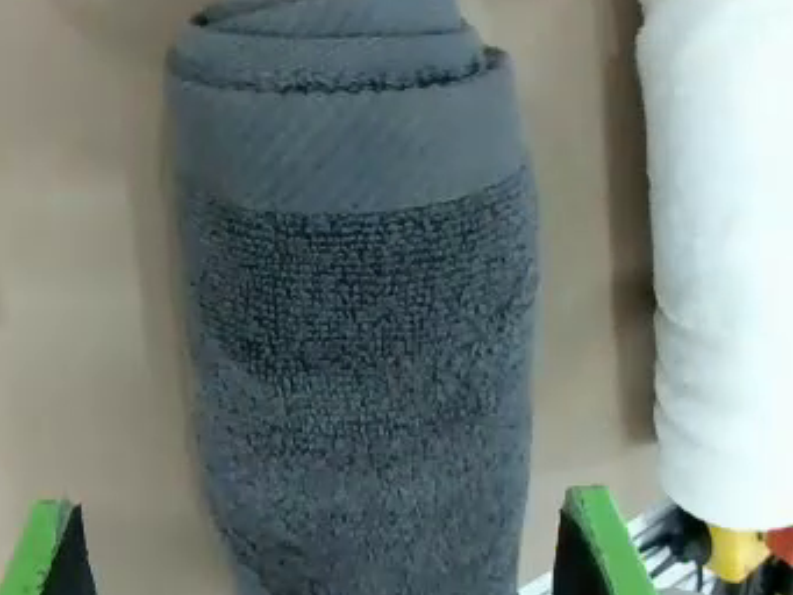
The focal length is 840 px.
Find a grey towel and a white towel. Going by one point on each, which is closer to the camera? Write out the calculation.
Grey towel: pixel (359, 340), depth: about 15.6 cm
White towel: pixel (766, 198), depth: about 22.2 cm
Depths: 15.6 < 22.2
Closer to the camera: grey towel
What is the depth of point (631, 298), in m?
0.288
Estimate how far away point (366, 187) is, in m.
0.145
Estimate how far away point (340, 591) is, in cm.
18.0
